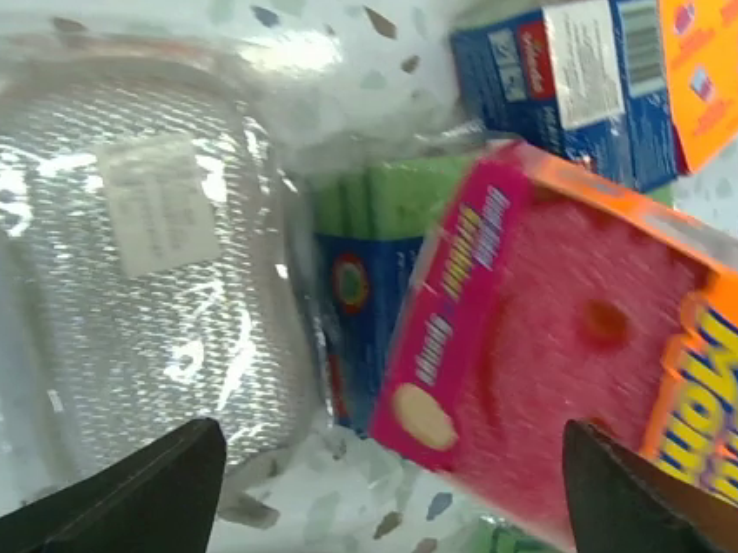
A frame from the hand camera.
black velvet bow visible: N.
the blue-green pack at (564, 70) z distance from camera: 28.1 centimetres.
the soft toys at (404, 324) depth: Not found.
